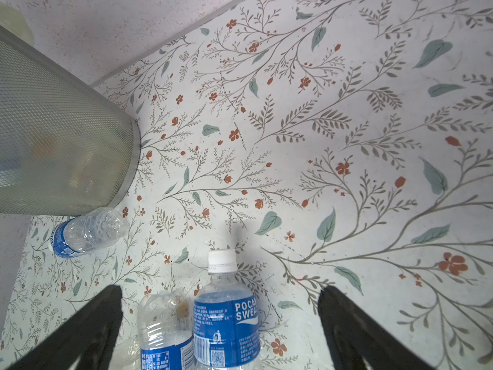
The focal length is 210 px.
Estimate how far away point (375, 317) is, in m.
0.180
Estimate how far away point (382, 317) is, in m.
0.178
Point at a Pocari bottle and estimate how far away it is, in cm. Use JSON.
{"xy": [227, 344], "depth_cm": 17.8}
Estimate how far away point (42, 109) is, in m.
0.261
